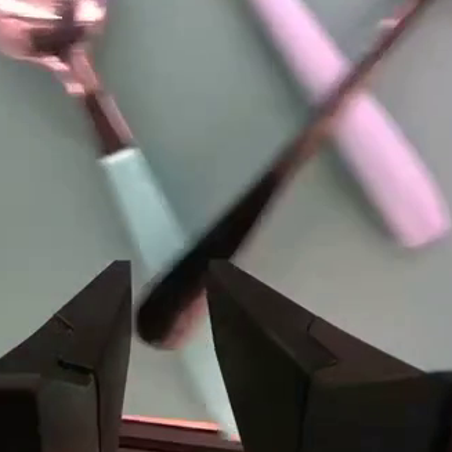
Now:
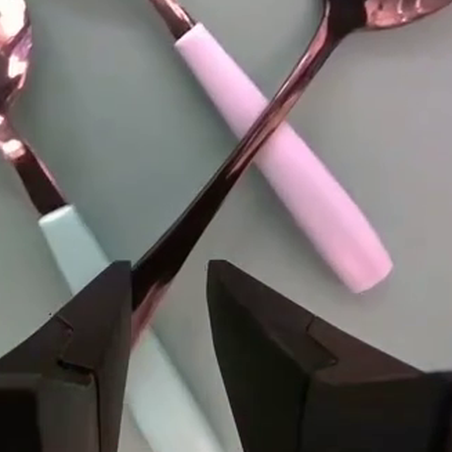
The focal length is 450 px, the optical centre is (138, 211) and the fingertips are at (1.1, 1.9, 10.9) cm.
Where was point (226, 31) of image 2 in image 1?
out of view
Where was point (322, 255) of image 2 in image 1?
[377, 208]
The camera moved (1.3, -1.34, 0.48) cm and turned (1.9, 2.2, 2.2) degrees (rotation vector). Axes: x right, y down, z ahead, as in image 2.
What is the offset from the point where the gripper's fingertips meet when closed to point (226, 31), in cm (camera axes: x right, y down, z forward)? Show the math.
In image 1: out of view, so can't triangulate
Depth by eye: about 12.4 cm
Right of the camera = (x - centre x) * depth / focal length = (226 - 138) * 12.4 / 450 = 2.4 cm
Down from the camera = (y - centre y) * depth / focal length = (31 - 211) * 12.4 / 450 = -5.0 cm
From the fingertips = (right, down, depth) - fingertips = (2.4, -5.0, 12.4) - (1.1, 1.9, 10.9) = (1.3, -6.9, 1.5) cm
Between the fingers? no
